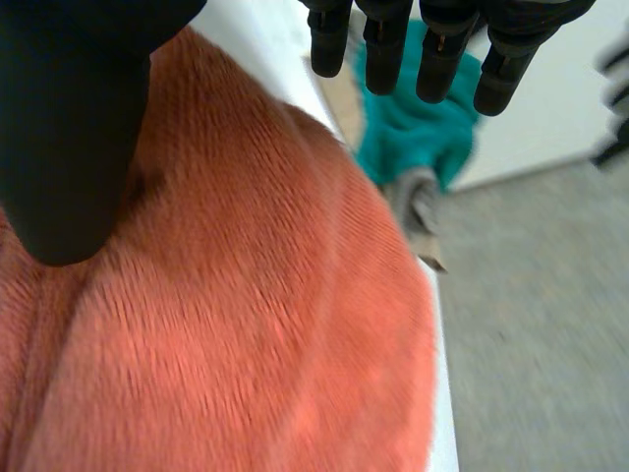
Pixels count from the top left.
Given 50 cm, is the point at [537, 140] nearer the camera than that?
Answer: no
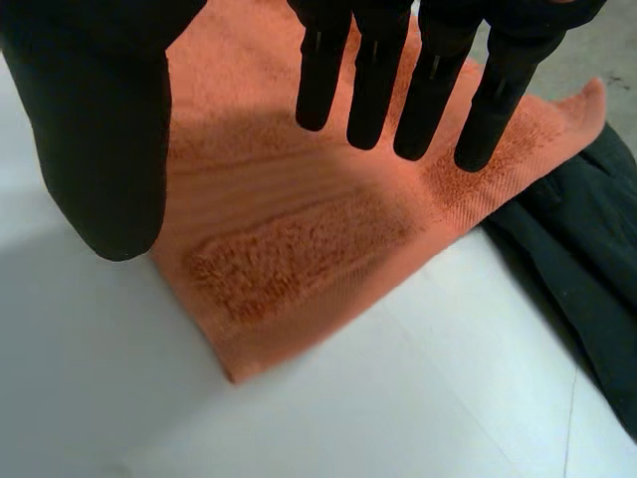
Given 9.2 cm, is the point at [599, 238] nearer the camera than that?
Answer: no
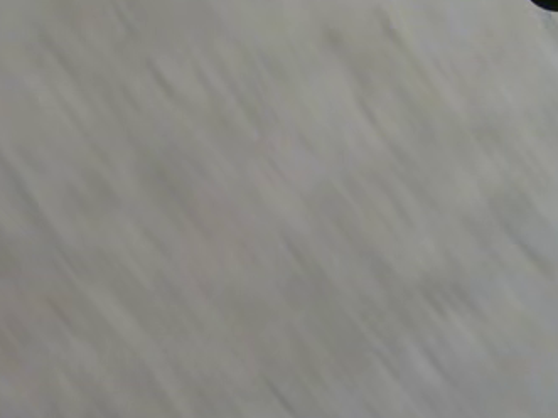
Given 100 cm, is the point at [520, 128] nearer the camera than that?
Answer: yes
